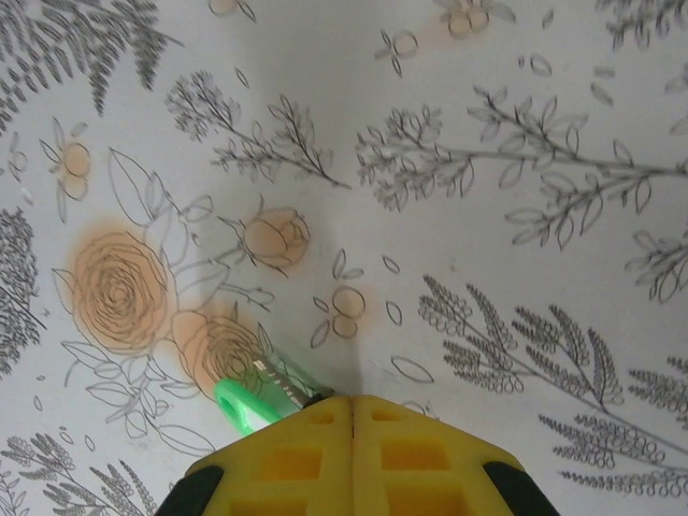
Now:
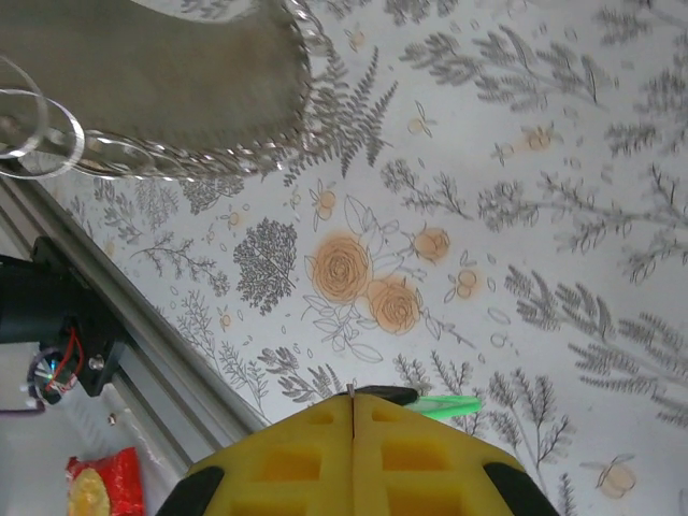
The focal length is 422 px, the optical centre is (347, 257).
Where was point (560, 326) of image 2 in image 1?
[524, 383]
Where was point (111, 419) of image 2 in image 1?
out of view
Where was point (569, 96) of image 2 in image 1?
out of view
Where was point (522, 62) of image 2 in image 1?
out of view
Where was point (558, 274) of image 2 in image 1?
[516, 289]
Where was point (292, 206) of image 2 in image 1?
[15, 176]
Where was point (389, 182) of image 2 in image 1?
[186, 119]
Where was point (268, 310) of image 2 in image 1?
[5, 370]
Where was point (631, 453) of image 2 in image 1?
out of view
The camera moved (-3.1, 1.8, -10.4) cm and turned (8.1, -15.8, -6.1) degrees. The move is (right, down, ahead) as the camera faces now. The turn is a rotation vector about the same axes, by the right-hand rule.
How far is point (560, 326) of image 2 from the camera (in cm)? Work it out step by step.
In image 1: (524, 383)
Lens distortion: small
Corrected for the turn = (524, 383) rotated by (-8.1, 15.8, 6.1) degrees = (679, 512)
Disparity in y = 512 - 326 = 186 px
Pixels from centre = 512 - 257 = 255 px
Depth = (focal length * move down - pixels from centre * move ahead) / disparity = (422 * 1.8 - 255 * (-10.4)) / 186 = (759.6 - (-2652)) / 186 = 3411.6 / 186 = 18.3 cm
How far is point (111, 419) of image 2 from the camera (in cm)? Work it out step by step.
In image 1: out of view, so can't triangulate
Estimated depth ≈ 35.3 cm
